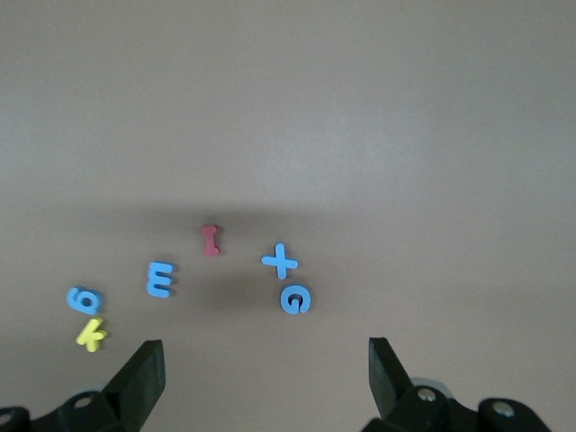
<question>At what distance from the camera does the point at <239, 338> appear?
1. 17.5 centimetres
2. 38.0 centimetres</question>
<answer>2</answer>
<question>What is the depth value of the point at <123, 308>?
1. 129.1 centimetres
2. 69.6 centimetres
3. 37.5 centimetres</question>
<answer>3</answer>
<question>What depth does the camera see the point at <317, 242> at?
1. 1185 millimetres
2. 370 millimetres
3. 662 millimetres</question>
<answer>2</answer>
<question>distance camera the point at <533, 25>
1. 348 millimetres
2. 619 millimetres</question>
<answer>1</answer>
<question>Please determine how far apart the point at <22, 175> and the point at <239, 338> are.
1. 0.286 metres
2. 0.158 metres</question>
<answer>1</answer>
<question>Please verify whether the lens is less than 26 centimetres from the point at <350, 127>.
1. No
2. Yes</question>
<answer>1</answer>
